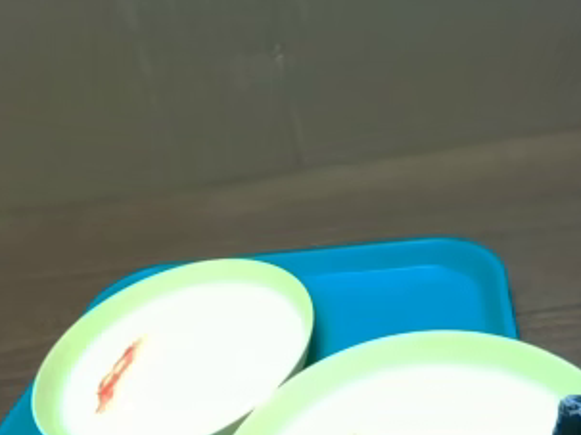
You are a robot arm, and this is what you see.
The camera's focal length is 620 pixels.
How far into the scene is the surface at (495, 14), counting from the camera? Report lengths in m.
Roughly 0.549 metres
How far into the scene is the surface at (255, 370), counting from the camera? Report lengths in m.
Roughly 0.382 metres
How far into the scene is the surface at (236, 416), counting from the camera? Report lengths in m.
Roughly 0.328 metres
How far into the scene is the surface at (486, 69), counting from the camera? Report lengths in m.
Roughly 0.573 metres
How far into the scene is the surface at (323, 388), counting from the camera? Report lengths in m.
Roughly 0.335 metres
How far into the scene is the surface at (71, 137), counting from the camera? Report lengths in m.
Roughly 0.693 metres
